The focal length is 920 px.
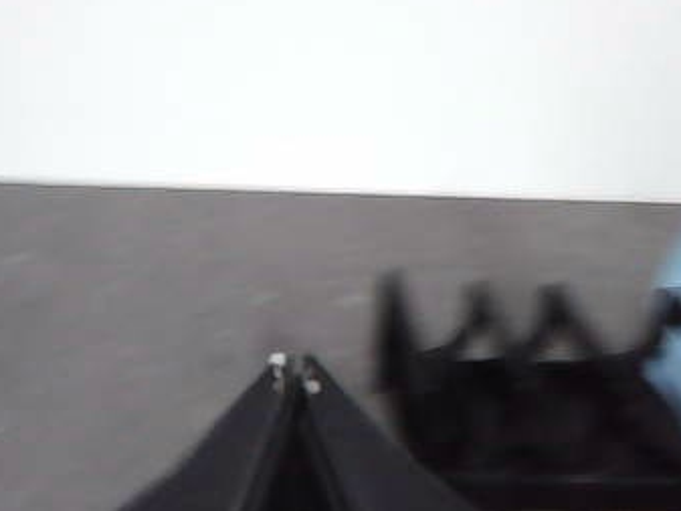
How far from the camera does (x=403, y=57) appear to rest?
78.9 centimetres

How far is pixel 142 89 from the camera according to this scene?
78.3cm

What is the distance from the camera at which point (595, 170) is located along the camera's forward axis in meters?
0.85

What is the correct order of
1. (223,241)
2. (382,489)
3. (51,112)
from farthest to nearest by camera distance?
(51,112), (223,241), (382,489)

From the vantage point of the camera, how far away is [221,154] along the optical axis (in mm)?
818

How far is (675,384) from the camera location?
55.2cm

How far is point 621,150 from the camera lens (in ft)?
2.77

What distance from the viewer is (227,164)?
823mm

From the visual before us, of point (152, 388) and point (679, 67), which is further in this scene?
point (679, 67)

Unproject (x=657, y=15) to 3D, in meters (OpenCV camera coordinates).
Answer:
(0.269, -0.205, 0.786)

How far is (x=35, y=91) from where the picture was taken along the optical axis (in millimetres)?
774

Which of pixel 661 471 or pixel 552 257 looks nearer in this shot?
pixel 661 471

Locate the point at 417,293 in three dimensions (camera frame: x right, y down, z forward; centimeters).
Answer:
(5.6, 2.8, 67.7)

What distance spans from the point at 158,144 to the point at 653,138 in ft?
1.46

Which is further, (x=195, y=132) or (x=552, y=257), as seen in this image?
(x=195, y=132)

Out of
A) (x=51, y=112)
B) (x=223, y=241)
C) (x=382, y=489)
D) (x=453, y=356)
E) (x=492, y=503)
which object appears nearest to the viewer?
(x=382, y=489)

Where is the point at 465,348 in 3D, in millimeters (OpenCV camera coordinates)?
(74, 55, 553)

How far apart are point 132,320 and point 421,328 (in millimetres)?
196

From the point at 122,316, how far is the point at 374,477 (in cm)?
54.5

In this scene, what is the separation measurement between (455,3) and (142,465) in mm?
474

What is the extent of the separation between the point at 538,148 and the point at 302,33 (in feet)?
0.79

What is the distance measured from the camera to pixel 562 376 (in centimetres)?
57.1

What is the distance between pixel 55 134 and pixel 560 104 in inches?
17.63
